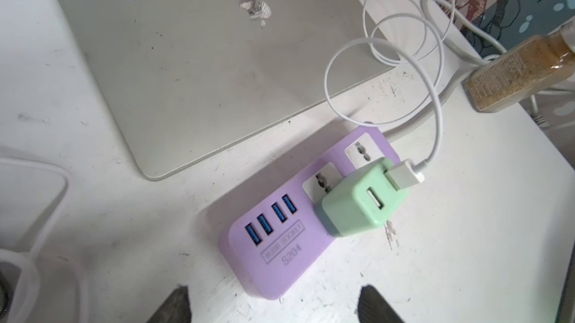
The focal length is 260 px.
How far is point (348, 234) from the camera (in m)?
0.163
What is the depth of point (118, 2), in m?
0.204
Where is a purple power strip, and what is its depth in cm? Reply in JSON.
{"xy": [268, 254], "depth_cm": 15.7}
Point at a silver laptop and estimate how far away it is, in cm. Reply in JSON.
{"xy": [201, 76], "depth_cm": 20.6}
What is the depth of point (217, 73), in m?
0.212
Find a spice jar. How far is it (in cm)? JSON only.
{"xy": [542, 60], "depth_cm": 28.6}
